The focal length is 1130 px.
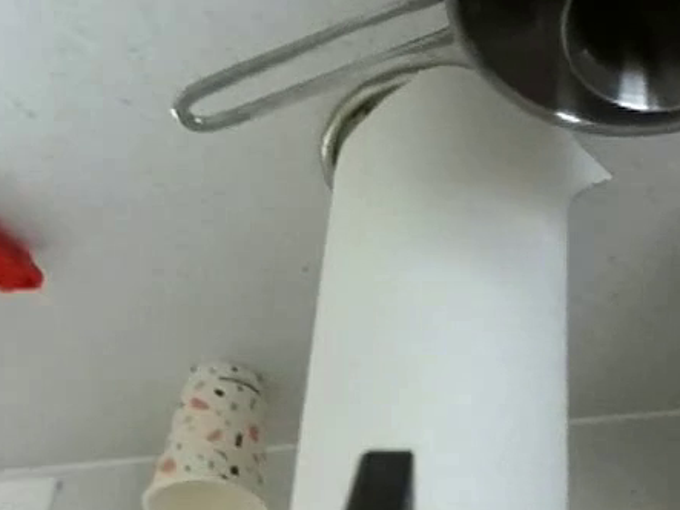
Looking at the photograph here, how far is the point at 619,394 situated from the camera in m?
0.844

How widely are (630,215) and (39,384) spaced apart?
0.462m

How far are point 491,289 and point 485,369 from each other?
0.155 feet

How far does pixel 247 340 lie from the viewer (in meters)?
0.823

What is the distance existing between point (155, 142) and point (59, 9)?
0.093 meters

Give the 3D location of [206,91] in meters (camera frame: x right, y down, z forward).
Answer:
(-0.071, -0.089, 0.651)

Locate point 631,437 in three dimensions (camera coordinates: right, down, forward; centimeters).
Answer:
(23.1, 14.4, 86.4)

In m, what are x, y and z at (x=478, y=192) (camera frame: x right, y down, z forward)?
(0.070, -0.031, 0.569)

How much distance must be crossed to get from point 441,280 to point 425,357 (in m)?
0.045

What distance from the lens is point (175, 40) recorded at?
0.629m

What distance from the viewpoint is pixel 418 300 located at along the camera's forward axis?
1.719ft

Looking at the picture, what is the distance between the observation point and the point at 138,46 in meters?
0.635

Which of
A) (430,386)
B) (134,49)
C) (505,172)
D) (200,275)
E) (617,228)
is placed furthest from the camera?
(200,275)

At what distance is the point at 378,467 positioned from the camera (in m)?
0.147

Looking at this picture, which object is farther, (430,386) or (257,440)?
(257,440)

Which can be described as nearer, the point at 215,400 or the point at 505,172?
the point at 505,172

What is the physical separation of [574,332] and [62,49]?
0.381 metres

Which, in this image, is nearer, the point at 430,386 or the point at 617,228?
the point at 430,386

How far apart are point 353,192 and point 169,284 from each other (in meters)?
0.223

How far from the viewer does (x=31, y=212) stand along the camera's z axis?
2.420 feet

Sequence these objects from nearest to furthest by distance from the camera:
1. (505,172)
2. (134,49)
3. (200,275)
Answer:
(505,172), (134,49), (200,275)

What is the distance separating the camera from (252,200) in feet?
2.345

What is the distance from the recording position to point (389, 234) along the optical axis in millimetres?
559
